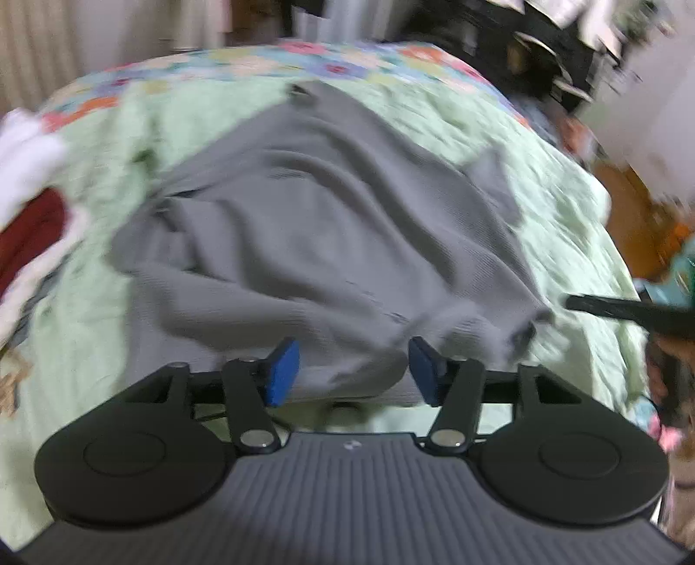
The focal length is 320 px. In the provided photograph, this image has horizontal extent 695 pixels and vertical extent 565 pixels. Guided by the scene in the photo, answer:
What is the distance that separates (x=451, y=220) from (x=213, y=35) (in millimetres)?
1044

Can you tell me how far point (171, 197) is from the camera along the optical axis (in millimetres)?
353

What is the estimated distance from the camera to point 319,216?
15.61 inches

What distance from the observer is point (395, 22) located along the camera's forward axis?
3.477 ft

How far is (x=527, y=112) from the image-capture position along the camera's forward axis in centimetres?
133.7

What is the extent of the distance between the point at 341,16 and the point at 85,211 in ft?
4.581

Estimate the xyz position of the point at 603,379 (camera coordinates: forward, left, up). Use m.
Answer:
(0.336, -0.352, -0.148)

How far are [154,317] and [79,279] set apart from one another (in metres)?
0.145

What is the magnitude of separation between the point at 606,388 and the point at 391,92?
0.645 meters

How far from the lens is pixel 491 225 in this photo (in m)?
0.430

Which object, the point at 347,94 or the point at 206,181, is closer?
the point at 206,181

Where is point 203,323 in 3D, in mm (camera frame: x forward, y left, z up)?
(279, 141, -46)

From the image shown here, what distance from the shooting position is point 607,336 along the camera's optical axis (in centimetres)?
37.6

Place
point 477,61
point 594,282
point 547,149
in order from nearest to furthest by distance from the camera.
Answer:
point 594,282 → point 547,149 → point 477,61

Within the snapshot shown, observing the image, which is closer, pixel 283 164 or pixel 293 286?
pixel 293 286

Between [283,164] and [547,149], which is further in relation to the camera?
[547,149]

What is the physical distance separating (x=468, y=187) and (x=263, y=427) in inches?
18.53

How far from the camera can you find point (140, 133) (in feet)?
1.193

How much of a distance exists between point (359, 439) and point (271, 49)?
0.933 meters

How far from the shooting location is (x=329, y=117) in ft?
1.626

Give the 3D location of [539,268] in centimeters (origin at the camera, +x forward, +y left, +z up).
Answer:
(42.1, -27.6, 0.9)

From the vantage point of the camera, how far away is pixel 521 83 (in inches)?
47.75

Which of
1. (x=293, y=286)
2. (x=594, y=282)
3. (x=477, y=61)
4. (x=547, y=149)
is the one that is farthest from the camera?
(x=477, y=61)
